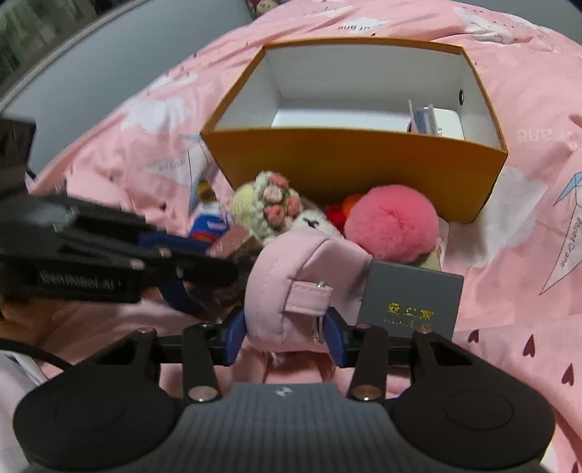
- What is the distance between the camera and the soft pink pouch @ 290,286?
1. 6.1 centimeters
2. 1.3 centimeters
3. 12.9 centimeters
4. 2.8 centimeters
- 3. 12.9 centimeters
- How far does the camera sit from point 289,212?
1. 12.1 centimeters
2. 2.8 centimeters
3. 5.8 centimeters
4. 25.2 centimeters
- 4. 25.2 centimeters
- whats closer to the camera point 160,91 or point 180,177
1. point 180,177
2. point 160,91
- 1. point 180,177
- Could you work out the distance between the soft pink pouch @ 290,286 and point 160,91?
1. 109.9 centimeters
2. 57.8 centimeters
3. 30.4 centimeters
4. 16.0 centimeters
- 2. 57.8 centimeters
